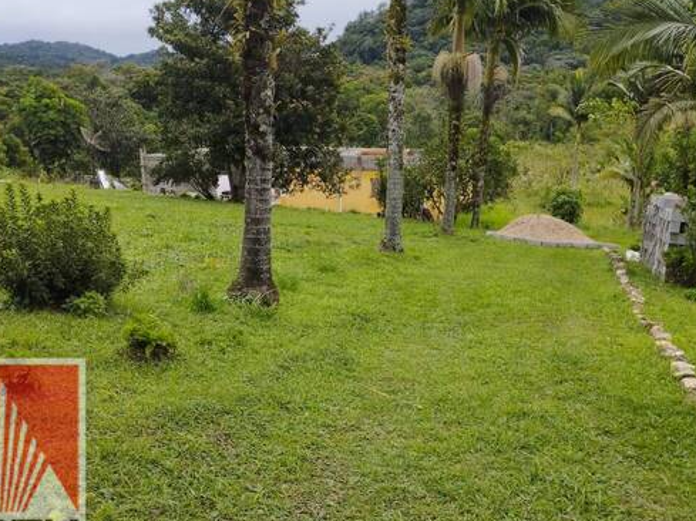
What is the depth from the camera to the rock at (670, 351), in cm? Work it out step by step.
Opposite edges: (655, 342), (685, 360)
Physical size across the line of sight ~ 33.1 cm
Size in the image = sqrt((685 - 655)**2 + (360 - 342)**2) = 35 px
Focal length ~ 620 px
Depth = focal length * physical size / size in the image = 620 * 33.1 / 35 = 586.3 cm
